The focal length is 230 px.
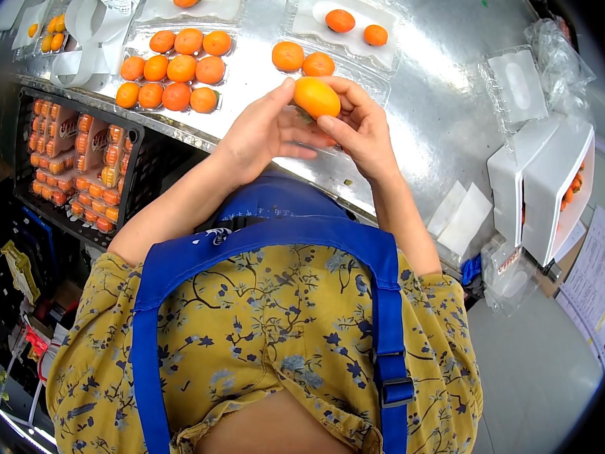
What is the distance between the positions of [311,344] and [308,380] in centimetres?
2.9

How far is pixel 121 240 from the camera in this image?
21.7 cm

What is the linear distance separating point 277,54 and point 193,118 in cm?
19.3

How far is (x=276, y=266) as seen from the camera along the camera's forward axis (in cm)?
19.5

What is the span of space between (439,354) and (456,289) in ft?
0.426

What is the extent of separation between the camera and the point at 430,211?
1.727 feet

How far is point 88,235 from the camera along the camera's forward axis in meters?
0.397

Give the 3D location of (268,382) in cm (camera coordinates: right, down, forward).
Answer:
(-2.1, 10.8, 13.5)

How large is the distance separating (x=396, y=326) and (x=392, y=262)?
6.0cm

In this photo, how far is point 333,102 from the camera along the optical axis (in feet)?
0.638

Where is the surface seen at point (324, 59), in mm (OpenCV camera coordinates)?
(41, -263, 298)

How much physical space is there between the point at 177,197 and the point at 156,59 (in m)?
0.293

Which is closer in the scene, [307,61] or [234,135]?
[234,135]

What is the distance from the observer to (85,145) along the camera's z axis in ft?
1.089

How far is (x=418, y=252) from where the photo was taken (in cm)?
28.4

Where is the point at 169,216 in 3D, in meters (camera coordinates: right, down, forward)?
(-0.139, -0.011, 0.217)

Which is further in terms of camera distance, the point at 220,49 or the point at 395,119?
the point at 395,119

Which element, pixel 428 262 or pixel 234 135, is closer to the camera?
pixel 234 135

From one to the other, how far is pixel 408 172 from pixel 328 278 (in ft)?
1.297

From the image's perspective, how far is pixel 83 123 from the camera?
0.298m

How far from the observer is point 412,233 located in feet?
0.911

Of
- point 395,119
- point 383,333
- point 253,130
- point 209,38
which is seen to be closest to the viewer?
point 383,333

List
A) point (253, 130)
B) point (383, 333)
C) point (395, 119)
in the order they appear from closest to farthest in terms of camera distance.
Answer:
point (383, 333) < point (253, 130) < point (395, 119)
